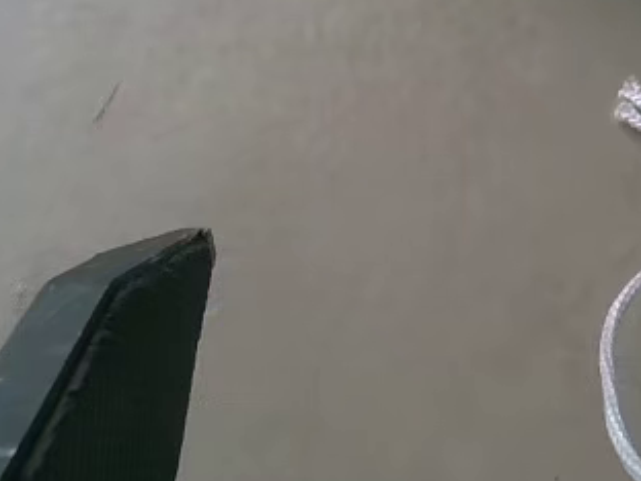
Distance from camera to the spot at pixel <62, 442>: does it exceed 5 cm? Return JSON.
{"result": true}
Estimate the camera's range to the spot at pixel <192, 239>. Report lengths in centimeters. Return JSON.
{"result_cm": 10.2}
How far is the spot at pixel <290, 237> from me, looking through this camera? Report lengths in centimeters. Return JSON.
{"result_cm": 15.6}
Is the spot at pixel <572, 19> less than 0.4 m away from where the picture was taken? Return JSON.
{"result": true}
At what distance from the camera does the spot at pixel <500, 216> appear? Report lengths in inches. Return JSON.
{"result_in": 6.3}
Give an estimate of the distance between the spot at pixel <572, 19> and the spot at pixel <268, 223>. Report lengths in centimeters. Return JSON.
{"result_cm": 9.1}
